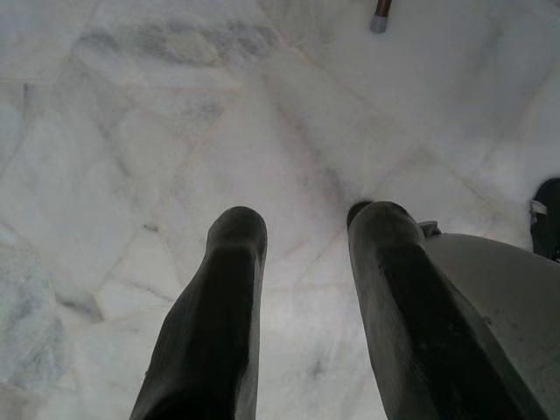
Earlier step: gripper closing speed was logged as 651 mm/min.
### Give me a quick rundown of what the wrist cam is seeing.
The camera looks down at a pale, veined marble floor with two dark gripper fingers reaching in from the bottom. A smooth grey rounded object sits at the lower right, partly behind the right finger, with something black at the right edge. A brown rod with a grey tip pokes in at the top.

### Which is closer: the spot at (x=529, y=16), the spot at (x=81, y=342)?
spot at (x=529, y=16)

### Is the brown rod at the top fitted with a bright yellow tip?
No, its tip is grey.

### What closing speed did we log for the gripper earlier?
The logged closing speed was 651 mm/min.

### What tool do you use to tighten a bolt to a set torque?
A torque wrench.

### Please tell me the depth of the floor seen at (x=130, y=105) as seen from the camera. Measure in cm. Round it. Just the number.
63

